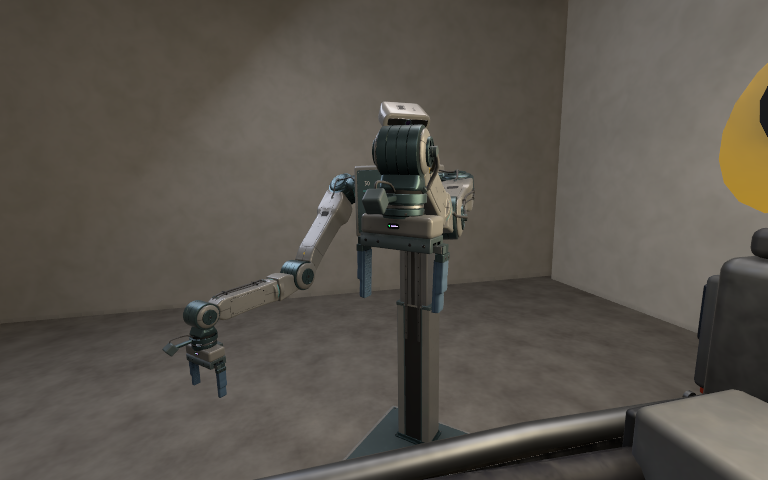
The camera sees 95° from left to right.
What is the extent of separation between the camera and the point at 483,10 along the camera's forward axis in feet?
14.87

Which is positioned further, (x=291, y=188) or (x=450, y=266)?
(x=450, y=266)

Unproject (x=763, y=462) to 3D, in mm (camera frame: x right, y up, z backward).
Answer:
(518, -304, -484)

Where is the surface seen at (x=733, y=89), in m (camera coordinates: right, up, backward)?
(2.904, 1.250, -2.945)

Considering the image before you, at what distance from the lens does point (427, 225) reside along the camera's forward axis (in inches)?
18.25

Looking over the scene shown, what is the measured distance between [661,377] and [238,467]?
2.88 meters

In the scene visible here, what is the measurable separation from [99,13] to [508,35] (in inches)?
183.83

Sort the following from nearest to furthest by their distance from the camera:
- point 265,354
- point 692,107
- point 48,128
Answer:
point 265,354 < point 692,107 < point 48,128

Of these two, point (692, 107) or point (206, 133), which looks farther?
point (206, 133)

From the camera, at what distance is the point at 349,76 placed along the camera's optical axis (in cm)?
427.0

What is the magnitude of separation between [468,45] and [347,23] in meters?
1.56

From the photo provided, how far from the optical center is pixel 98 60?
3667 millimetres

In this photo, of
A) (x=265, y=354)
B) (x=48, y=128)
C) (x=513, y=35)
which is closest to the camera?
(x=265, y=354)

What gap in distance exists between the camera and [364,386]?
8.303 ft

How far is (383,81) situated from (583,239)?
3.25m

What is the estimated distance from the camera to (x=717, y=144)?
307.7 cm

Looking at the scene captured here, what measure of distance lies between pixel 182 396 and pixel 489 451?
8.010ft

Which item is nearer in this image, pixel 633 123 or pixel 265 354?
pixel 265 354

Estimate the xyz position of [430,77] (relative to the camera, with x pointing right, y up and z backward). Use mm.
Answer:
(591, 2064, -4502)

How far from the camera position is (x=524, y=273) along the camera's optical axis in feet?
17.30

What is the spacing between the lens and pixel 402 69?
440.5 centimetres

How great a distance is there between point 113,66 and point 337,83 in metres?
2.33

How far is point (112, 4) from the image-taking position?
3624mm
